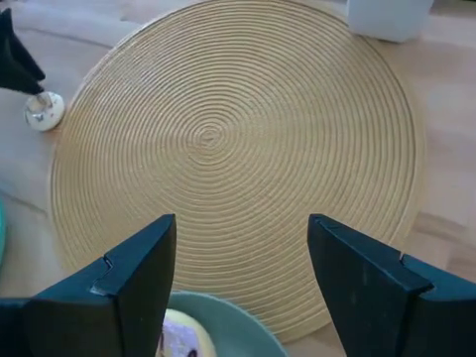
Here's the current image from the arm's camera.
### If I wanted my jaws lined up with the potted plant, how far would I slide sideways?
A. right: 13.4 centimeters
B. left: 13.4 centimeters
A

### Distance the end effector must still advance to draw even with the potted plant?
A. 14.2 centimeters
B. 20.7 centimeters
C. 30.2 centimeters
B

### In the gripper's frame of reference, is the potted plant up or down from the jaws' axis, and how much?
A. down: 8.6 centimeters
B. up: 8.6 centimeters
B

